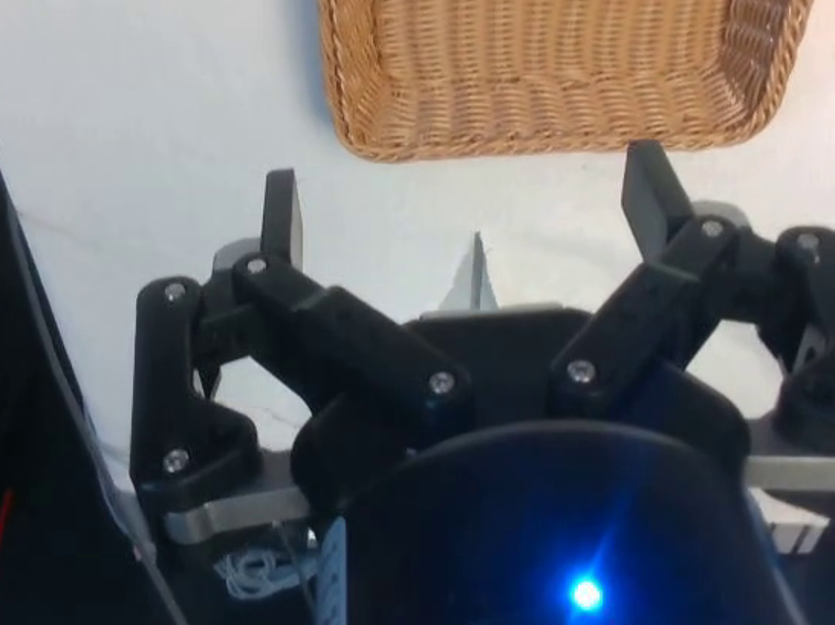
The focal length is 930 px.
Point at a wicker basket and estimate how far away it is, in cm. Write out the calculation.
Position in the image: (479, 34)
Opposite edges: (323, 39), (799, 39)
Size in pixels = 799 - 323 = 476 px
Actual size ~ 29.6 cm
Depth = focal length * actual size / size in pixels = 930 * 29.6 / 476 = 57.8 cm
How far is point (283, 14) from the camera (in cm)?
63.9
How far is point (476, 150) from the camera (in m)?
0.649
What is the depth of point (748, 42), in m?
0.620
